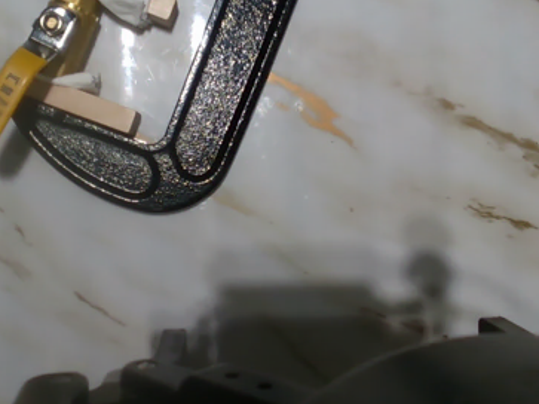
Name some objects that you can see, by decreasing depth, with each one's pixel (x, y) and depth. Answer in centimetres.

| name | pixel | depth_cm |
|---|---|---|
| small wooden block | [107, 113] | 40.2 |
| white cloth | [86, 82] | 40.2 |

